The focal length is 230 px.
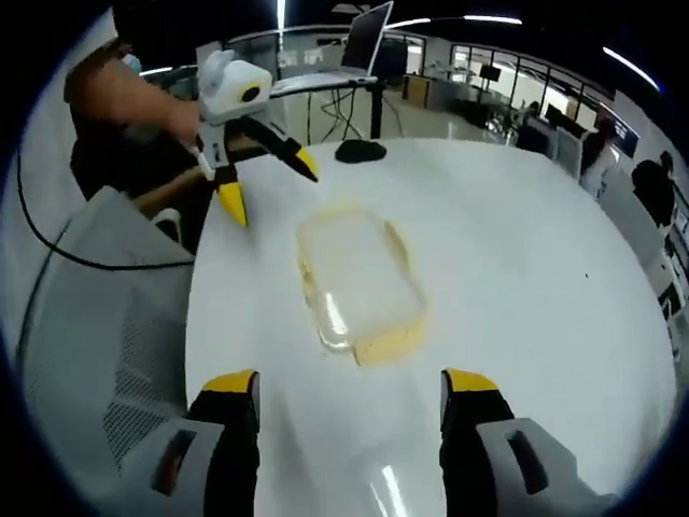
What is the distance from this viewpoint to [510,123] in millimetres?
2896

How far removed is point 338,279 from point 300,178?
0.224 m

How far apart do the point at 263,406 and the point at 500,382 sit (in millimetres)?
215

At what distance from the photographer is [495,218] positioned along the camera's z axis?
31.0 cm

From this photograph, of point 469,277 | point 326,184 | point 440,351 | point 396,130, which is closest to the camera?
point 440,351

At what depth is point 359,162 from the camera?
15.75 inches

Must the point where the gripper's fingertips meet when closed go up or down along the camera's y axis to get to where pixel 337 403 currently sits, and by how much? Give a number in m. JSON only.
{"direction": "down", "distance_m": 0.056}

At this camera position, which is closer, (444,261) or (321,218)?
(444,261)

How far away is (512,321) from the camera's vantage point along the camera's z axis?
0.652ft

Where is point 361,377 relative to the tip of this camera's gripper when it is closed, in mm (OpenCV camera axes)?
(0, 38, 46)

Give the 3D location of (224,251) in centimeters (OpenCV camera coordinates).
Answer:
(-15.8, -1.8, 26.2)

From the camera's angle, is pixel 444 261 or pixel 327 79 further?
pixel 327 79

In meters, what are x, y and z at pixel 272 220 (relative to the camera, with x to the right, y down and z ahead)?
(-0.103, -0.062, 0.297)

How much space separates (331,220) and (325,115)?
774 mm

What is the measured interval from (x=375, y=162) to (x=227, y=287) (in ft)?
1.125

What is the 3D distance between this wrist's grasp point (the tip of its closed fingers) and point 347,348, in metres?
0.066

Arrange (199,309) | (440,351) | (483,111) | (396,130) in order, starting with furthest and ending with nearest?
(483,111), (396,130), (199,309), (440,351)

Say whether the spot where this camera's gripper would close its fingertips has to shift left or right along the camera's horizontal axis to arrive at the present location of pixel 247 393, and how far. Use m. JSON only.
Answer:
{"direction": "left", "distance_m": 0.054}

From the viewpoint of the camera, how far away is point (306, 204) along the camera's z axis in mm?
319

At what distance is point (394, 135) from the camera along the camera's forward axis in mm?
2438

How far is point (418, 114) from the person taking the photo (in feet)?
10.624

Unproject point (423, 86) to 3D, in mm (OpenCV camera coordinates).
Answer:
(1470, -3468, 3232)

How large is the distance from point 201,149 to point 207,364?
0.232 metres

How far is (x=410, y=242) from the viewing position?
0.884ft

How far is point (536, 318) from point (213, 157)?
417mm

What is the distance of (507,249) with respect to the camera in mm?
267

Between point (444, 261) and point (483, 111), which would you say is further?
point (483, 111)
